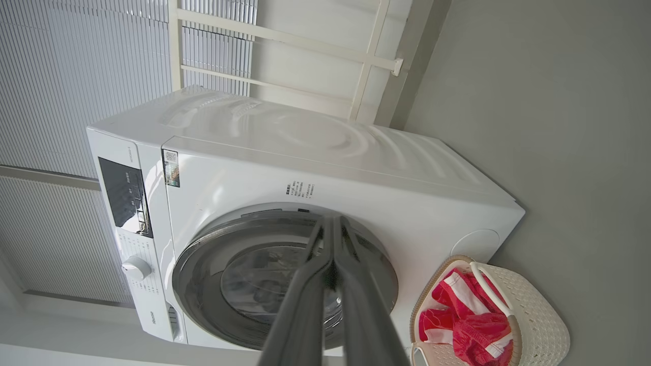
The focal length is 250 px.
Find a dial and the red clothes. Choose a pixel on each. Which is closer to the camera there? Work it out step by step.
Dial: pixel (135, 267), depth ≈ 52.7 cm
Red clothes: pixel (468, 321), depth ≈ 44.9 cm
Compare the depths: 44.9 < 52.7
Closer: red clothes
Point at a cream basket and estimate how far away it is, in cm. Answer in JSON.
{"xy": [544, 321], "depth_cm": 39.1}
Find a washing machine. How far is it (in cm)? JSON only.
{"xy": [330, 168], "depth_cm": 46.8}
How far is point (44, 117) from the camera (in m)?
1.39
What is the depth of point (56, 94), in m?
1.32
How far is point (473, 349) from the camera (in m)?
0.47
